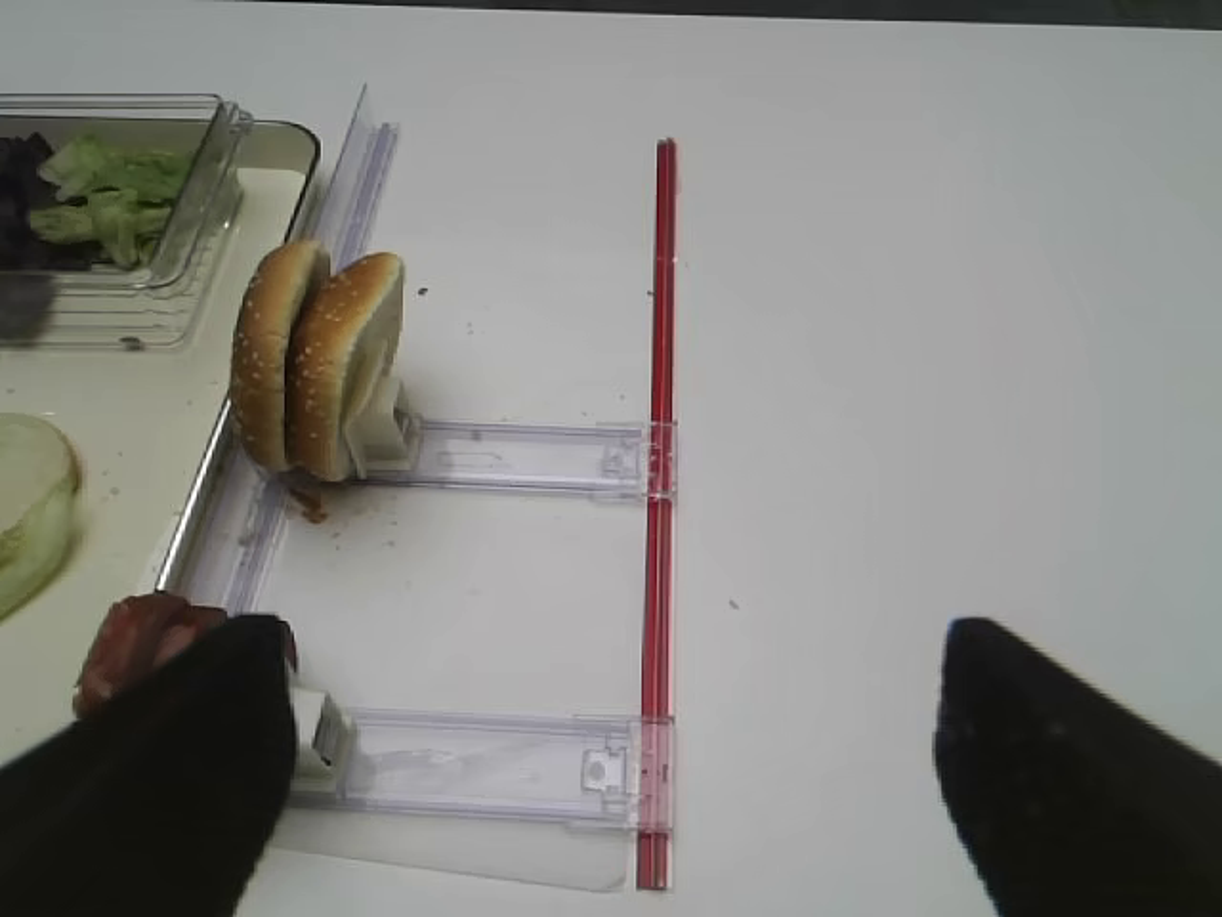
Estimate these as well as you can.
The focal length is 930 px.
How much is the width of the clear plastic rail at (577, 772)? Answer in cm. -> around 3 centimetres
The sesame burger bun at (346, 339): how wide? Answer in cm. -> around 4 centimetres
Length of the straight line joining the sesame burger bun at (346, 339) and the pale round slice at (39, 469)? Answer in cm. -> around 16 centimetres
